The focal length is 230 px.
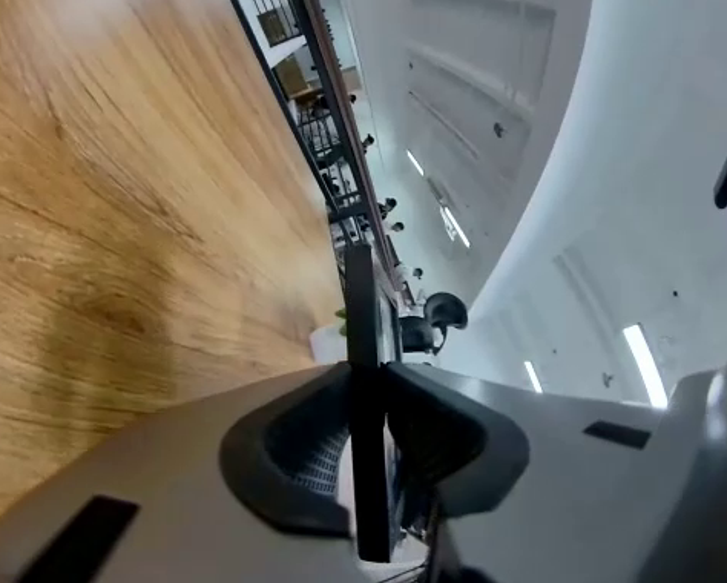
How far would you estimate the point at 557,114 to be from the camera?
829 millimetres

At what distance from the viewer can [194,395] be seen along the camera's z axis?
0.139 m

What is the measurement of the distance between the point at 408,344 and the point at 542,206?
178.8 centimetres

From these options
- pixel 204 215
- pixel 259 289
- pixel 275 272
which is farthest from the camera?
pixel 275 272

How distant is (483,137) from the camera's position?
10.330ft

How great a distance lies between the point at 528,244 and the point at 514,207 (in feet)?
2.710

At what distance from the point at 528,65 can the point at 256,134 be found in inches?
137.76

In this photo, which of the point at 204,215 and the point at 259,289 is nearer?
the point at 204,215

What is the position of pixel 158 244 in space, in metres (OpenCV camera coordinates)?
(-0.153, -0.029, 0.136)

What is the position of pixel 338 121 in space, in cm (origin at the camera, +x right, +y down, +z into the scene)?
(-10.1, -65.8, 74.9)

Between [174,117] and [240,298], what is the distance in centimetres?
20.2

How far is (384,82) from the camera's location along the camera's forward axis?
14.266 feet

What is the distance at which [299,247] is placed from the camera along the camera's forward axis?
46.8 centimetres

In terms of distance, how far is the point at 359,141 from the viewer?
33.50 inches

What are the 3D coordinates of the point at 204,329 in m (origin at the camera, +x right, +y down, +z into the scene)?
(-0.129, 0.035, 0.170)

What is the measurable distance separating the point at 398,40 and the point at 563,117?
516.6 centimetres

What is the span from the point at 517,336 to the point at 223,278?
225.59 inches

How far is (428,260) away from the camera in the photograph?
559.6 centimetres

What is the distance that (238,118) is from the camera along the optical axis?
11.31 inches

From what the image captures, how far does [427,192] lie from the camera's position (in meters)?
5.619

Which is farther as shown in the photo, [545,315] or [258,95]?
[545,315]

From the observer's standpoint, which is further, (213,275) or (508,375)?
(508,375)

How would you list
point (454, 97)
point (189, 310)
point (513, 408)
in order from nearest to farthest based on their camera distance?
point (513, 408), point (189, 310), point (454, 97)
